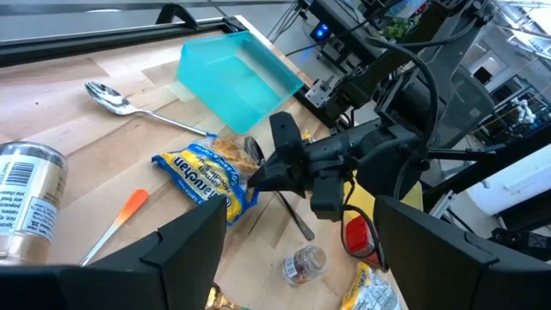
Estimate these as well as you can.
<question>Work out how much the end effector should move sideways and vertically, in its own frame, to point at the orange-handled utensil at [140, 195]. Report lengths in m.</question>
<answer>Left by 0.174 metres and down by 0.099 metres</answer>
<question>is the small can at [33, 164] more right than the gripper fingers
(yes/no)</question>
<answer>No</answer>
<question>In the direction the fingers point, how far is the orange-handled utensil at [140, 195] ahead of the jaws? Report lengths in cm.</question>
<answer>Roughly 19.8 centimetres</answer>
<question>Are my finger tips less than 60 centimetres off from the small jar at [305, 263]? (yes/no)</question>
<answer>Yes</answer>
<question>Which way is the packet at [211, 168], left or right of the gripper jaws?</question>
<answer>Left</answer>
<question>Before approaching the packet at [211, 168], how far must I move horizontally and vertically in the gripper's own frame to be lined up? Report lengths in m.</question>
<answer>Left by 0.101 metres and down by 0.087 metres</answer>
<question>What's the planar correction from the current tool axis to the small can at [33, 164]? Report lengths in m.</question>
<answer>Left by 0.217 metres and down by 0.029 metres</answer>
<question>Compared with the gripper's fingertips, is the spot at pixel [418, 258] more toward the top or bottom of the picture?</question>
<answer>Bottom</answer>
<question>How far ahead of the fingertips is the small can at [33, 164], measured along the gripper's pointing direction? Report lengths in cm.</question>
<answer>Roughly 12.0 centimetres</answer>
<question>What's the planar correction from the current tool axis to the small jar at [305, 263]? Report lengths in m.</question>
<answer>Right by 0.024 metres and down by 0.196 metres</answer>
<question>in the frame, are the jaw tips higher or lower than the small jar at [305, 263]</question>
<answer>Higher</answer>
